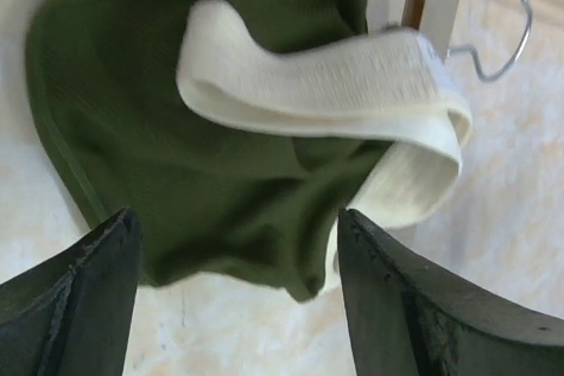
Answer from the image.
[request] If the metal hook at (x=487, y=78) were picked up and set down at the cloth at (x=235, y=192), which way would it have moved across the image: left or right?
[reply] Left.
[request] Say whether the cloth at (x=235, y=192) appears up or down from the metal hook at (x=487, y=78) in the image.
[reply] Down.
[request] Would carrying the cloth at (x=235, y=192) to the metal hook at (x=487, y=78) move it farther from the camera or closer to the camera?
[reply] Farther.
